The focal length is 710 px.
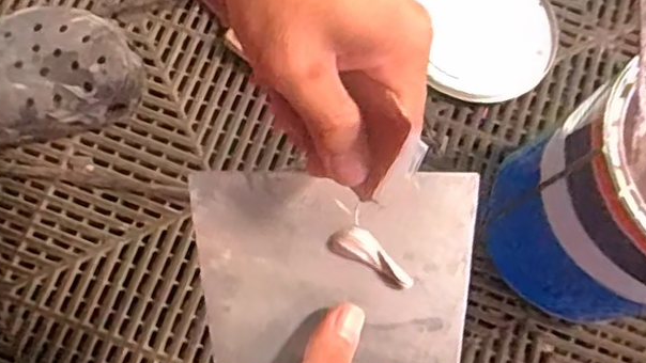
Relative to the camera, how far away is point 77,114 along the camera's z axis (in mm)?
576

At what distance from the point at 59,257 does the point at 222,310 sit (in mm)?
292

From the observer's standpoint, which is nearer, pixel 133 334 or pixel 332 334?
pixel 332 334

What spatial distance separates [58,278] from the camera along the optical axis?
0.570 metres

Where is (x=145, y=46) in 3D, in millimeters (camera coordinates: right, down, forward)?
(-163, -124, 634)

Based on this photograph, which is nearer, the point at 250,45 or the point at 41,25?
the point at 250,45

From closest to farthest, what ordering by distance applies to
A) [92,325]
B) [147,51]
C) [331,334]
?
1. [331,334]
2. [92,325]
3. [147,51]

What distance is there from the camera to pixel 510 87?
65.1cm

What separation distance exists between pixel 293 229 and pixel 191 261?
0.260 m

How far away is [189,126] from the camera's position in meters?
0.619

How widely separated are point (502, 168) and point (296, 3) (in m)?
0.406

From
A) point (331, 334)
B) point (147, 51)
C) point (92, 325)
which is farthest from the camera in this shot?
point (147, 51)

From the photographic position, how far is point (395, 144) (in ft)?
0.977

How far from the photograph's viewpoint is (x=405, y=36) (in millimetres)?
280

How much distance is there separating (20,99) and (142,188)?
0.123 m

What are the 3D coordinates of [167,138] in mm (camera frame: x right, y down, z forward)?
(-139, -38, 615)

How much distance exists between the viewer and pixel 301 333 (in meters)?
0.336

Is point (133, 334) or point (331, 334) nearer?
point (331, 334)

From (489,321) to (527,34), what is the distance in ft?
0.867

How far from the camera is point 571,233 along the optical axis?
490 millimetres

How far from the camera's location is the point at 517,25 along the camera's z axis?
66.4 centimetres

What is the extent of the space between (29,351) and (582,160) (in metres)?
0.437

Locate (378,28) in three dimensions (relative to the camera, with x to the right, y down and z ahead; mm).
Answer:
(21, -59, 273)
